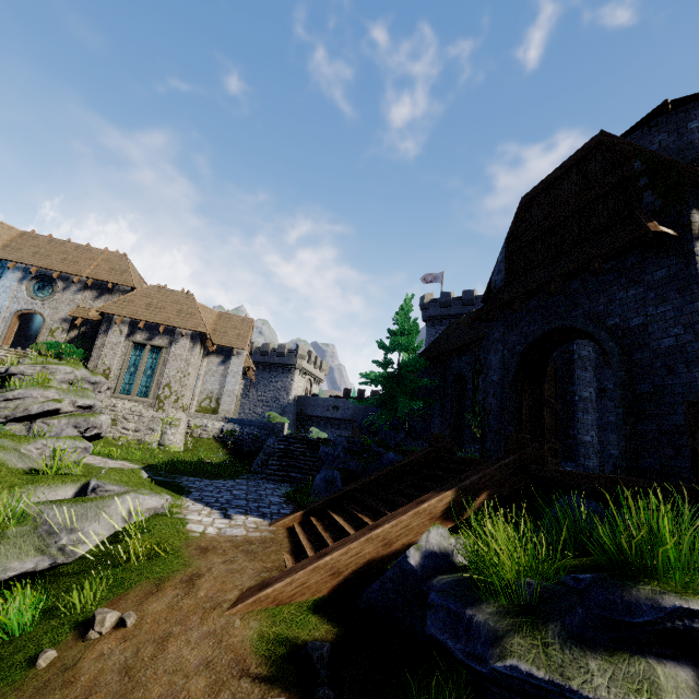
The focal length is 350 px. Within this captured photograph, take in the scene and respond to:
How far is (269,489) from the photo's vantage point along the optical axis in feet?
41.4

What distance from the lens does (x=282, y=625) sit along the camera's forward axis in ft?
15.0

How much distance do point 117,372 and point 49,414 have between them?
24.5 ft

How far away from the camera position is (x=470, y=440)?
55.6ft

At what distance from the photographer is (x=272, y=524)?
7855mm

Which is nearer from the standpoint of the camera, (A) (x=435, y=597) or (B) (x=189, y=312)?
(A) (x=435, y=597)

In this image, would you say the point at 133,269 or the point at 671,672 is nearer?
the point at 671,672

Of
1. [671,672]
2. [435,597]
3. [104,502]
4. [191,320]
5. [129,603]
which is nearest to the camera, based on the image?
[671,672]

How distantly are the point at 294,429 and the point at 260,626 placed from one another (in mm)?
43297

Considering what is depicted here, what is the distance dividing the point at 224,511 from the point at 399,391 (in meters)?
12.9

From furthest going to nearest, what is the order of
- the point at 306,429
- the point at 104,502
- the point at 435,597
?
the point at 306,429, the point at 104,502, the point at 435,597

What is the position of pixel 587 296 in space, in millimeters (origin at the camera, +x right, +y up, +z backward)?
(6038, 1346, -8883)

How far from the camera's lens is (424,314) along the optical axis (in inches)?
1644

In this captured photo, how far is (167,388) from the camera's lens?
2273 cm

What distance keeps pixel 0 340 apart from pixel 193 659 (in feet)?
95.8

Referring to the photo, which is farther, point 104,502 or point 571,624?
point 104,502

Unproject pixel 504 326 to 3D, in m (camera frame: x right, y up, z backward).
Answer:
(5.21, 0.79, -11.79)

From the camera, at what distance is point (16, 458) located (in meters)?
8.27

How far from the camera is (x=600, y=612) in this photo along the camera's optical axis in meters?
2.92

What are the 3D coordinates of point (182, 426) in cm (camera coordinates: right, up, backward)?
(-1072, -495, -2248)

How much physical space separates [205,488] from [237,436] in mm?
12149

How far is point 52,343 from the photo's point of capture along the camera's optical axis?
21531 mm

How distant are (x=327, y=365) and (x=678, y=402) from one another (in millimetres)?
52399
